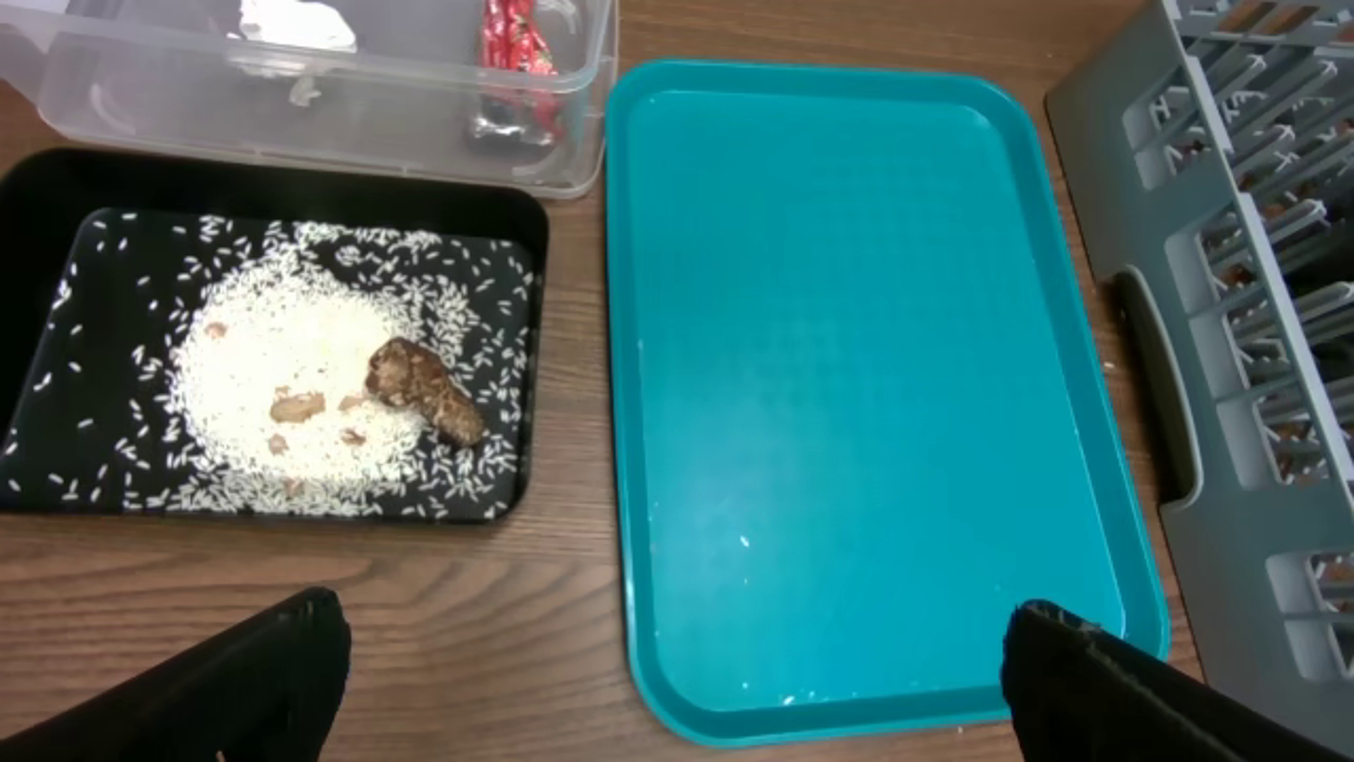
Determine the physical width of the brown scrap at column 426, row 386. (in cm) 2.8 cm
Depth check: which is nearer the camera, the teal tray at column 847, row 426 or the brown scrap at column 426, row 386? the brown scrap
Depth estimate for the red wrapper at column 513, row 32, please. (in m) 0.419 m
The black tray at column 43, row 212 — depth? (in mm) 352 mm
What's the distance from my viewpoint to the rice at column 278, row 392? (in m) 0.357 m
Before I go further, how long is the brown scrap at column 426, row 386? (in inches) 2.6 in
